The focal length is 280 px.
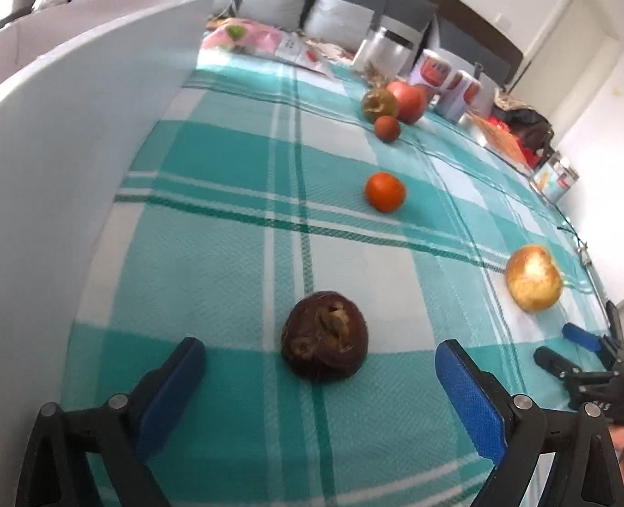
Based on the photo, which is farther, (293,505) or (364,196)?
(364,196)

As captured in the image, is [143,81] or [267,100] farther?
[267,100]

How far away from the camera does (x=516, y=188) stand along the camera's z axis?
0.449 m

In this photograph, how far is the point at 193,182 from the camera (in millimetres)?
169

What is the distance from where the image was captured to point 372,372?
0.445 feet

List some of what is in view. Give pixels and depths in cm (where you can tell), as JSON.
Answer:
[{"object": "teal plaid cloth", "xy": [241, 241], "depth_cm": 15.7}, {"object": "white board", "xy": [47, 177]}, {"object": "dark brown wrinkled fruit", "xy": [325, 337], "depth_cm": 11.8}, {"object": "small orange", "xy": [385, 191], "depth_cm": 20.7}]

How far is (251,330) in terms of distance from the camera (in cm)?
12.9

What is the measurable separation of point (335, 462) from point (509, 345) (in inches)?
6.71

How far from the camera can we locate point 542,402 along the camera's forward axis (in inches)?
6.21

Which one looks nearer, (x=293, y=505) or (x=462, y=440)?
(x=293, y=505)

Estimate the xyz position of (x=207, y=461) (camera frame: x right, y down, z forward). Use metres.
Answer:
(-0.043, 0.082, 0.086)

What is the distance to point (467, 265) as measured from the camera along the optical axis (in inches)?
8.68

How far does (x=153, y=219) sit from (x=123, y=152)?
0.051 metres

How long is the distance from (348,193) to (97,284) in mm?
182

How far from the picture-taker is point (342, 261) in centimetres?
17.5

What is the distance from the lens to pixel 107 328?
10.2cm

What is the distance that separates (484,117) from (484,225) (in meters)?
1.432

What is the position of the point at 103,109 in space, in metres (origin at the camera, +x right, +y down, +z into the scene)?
(-0.099, -0.069, 0.096)
